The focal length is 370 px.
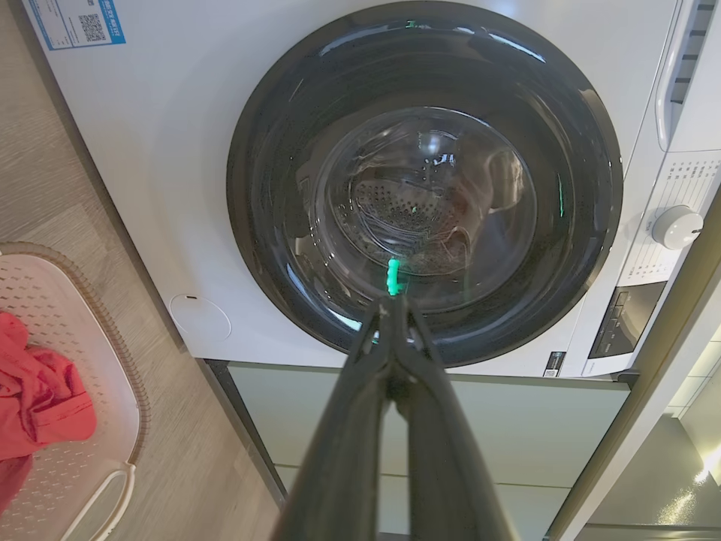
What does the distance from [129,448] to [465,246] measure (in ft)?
1.572

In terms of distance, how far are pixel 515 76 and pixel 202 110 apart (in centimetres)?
34.9

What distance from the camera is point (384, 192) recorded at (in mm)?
479

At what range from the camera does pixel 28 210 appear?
1.554 ft

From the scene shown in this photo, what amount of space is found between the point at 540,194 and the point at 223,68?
385 millimetres

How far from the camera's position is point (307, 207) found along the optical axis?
1.577 ft

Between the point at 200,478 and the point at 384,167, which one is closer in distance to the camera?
the point at 384,167

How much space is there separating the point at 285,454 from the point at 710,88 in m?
1.061

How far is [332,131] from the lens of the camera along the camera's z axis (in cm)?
42.3

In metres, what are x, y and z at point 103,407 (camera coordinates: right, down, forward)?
(-0.303, 0.162, 0.463)

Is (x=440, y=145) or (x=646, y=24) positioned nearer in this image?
(x=646, y=24)

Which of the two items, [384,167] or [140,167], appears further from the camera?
[140,167]

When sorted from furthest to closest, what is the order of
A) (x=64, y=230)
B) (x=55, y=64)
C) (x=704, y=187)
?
(x=64, y=230) > (x=55, y=64) > (x=704, y=187)

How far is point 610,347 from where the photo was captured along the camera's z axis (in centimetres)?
53.8

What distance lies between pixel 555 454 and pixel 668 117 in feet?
2.296

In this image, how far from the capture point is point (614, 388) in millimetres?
600

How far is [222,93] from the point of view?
42.4 centimetres

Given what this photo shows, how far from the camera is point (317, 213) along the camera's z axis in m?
0.491

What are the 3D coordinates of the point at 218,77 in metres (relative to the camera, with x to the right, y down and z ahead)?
(-0.156, -0.214, 0.414)

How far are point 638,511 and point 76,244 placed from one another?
1688 millimetres

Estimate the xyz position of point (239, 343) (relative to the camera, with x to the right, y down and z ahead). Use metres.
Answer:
(-0.213, 0.129, 0.689)

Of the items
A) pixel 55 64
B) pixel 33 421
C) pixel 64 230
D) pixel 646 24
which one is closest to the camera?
pixel 646 24

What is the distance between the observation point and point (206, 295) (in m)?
0.631
